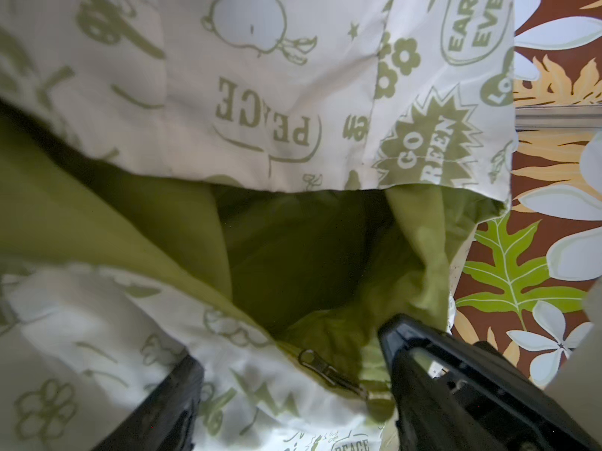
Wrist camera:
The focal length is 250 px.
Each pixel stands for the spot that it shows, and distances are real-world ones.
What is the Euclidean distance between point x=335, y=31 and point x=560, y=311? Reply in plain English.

In the real scene, point x=335, y=31 and point x=560, y=311 are separated by 634mm, point to point.

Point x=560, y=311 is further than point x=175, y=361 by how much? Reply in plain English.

From the camera, point x=560, y=311 is more distant than point x=175, y=361 by 399mm.

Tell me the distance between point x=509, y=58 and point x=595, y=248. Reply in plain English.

Straight-line distance, point x=509, y=58 to point x=595, y=248: 531mm.

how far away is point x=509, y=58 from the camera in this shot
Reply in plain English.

The depth of point x=509, y=58 is 139mm.

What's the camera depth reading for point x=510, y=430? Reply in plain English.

The distance between the lens and point x=510, y=430 is 104mm.

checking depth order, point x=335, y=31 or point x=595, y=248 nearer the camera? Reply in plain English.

Looking at point x=335, y=31 and point x=595, y=248, the camera sits closer to point x=335, y=31.

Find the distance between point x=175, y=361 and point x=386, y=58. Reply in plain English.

The real-world distance between point x=175, y=361 and point x=386, y=58 is approximately 150mm.

